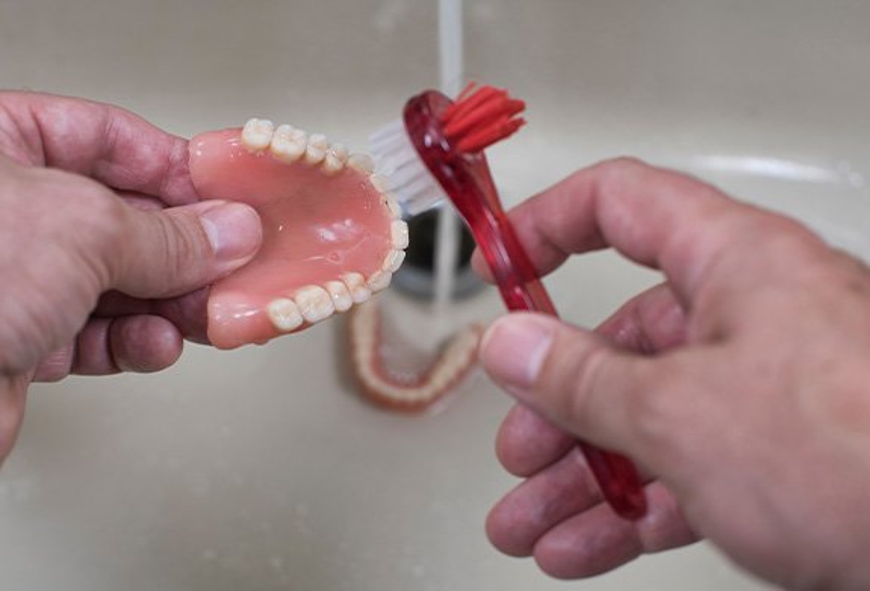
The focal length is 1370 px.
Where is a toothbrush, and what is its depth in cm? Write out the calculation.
Position in the image: (471, 188)
Edge pixels: (419, 94), (637, 517)
Size in the image = sqrt((637 - 419)**2 + (517 - 94)**2) = 476 px
True size ~ 13.5 cm
Distance from the camera = focal length * true size / size in the image = 1370 * 13.5 / 476 = 38.9 cm
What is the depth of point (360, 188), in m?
0.418
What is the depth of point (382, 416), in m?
0.560
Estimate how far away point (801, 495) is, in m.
0.307
